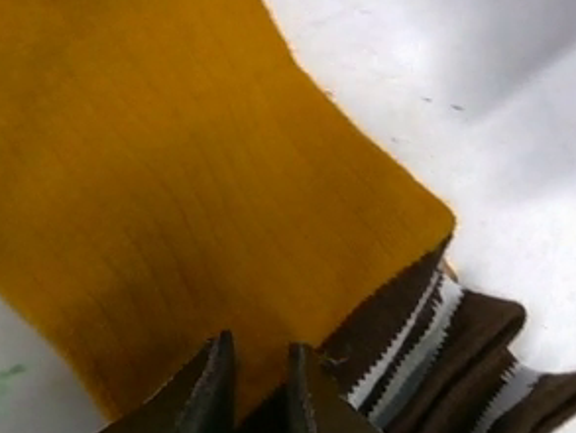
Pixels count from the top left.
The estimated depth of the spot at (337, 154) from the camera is 16.9 centimeters.
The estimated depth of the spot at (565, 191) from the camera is 21.9 centimeters.
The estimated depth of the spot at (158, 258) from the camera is 14.8 centimeters.
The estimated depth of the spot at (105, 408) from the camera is 14.3 centimeters.
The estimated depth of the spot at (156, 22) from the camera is 15.5 centimeters.
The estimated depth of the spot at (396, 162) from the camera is 17.4 centimeters.
